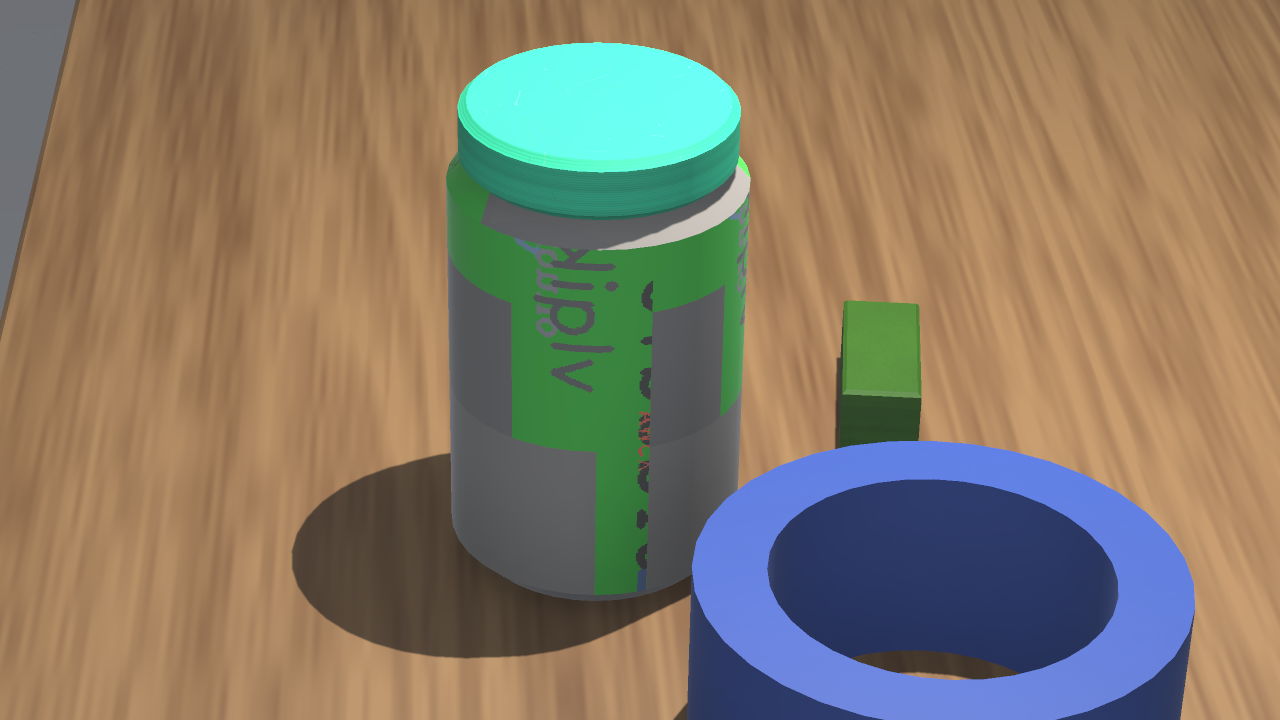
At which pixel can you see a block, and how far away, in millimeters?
(879, 373), 796 millimeters

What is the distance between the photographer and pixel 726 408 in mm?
728

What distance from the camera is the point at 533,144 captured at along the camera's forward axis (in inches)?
26.98

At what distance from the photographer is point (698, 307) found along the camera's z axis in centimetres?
70.3

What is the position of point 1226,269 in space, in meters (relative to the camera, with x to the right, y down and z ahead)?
(0.169, -0.026, 0.889)

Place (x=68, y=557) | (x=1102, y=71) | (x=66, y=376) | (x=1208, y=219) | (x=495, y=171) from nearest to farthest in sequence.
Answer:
(x=495, y=171)
(x=68, y=557)
(x=66, y=376)
(x=1208, y=219)
(x=1102, y=71)

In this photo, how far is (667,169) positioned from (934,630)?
129 mm

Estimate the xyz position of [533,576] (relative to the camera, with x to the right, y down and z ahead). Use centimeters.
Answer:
(-2.5, 5.2, 73.4)

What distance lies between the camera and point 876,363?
31.52 inches

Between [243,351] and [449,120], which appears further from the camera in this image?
[449,120]

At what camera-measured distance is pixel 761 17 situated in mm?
1033

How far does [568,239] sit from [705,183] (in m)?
0.034

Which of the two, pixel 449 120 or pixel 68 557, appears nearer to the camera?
pixel 68 557

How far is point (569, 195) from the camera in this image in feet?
2.239

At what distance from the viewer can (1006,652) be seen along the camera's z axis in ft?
2.361

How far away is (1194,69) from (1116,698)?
1.358 ft

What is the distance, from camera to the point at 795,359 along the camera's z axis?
84.1 cm

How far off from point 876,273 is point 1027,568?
19.3cm
